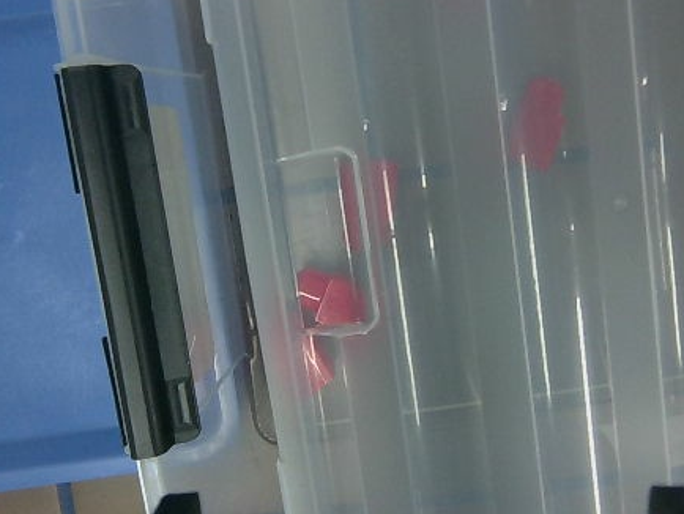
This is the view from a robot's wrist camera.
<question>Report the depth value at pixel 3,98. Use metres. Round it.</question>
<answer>I'd say 0.48 metres.</answer>
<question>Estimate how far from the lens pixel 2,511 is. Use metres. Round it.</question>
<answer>That's 0.52 metres.</answer>
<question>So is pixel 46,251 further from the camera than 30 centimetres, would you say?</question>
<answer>yep</answer>
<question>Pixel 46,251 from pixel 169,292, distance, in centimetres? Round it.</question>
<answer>Best guess: 20 centimetres.</answer>
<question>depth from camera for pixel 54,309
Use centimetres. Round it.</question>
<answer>It's 50 centimetres away.</answer>
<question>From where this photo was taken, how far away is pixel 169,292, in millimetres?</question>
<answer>That's 331 millimetres.</answer>
